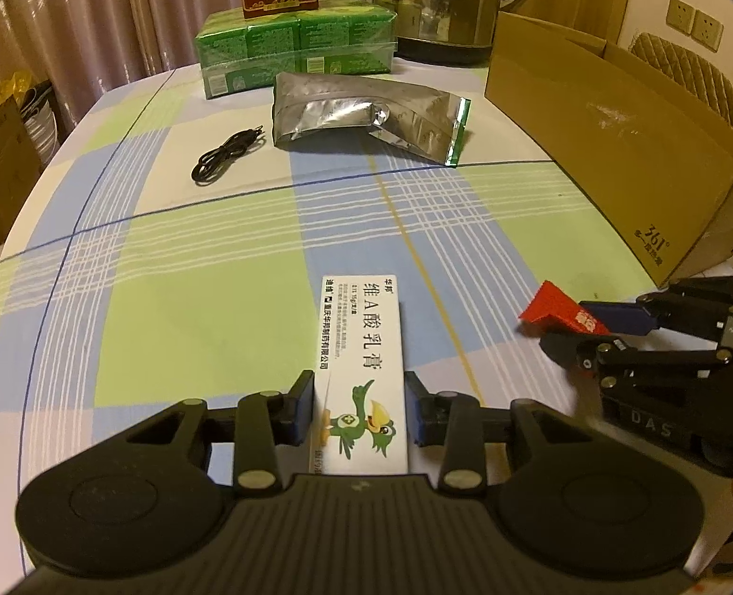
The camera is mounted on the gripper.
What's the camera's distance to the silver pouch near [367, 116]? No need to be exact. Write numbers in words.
twenty-seven centimetres
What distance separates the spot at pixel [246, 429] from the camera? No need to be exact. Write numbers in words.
eight centimetres
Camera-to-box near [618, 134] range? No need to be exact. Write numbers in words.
twenty-two centimetres
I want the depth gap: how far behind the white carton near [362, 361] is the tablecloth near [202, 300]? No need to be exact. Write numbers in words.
six centimetres
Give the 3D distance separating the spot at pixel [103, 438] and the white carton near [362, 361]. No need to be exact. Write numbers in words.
fifteen centimetres
